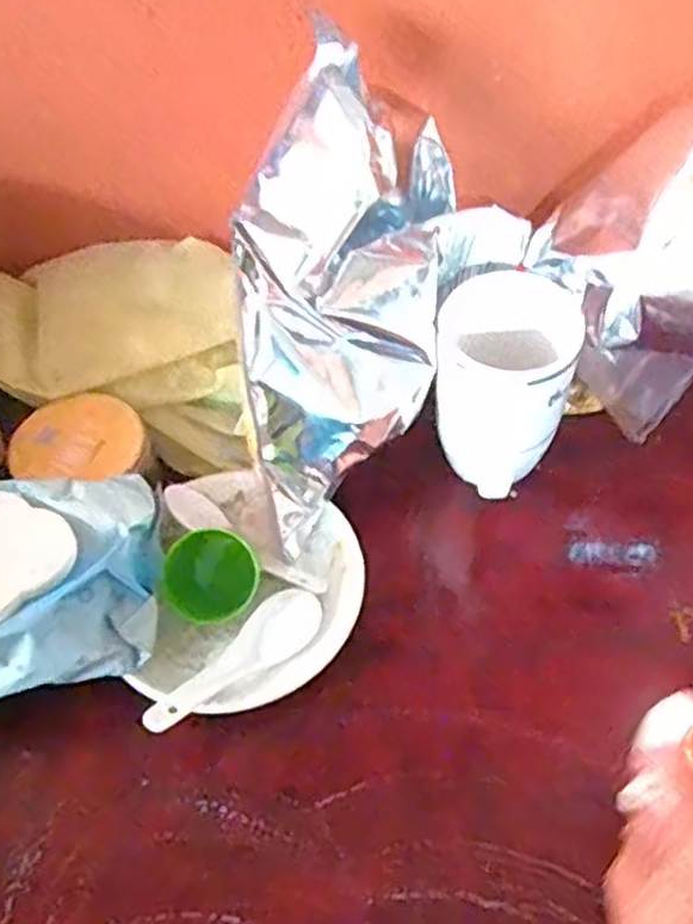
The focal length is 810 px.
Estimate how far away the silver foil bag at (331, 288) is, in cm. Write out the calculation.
Edges: (355, 42), (287, 558)
Real size ~ 31.4 cm
Size in the image = sqrt((355 - 287)**2 + (558 - 42)**2) = 520 px
Depth = focal length * real size / size in the image = 810 * 31.4 / 520 = 48.9 cm
